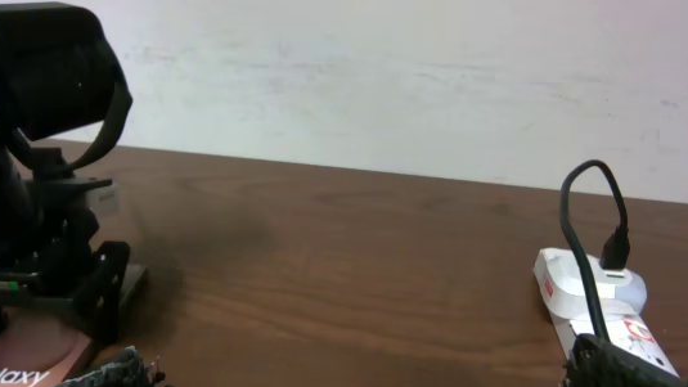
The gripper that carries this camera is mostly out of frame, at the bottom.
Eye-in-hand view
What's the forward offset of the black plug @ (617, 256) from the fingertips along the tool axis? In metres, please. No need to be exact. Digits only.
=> 0.22
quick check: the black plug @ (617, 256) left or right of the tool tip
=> right
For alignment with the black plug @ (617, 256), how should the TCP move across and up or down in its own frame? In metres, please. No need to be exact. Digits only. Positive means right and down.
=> 0.21, 0.08
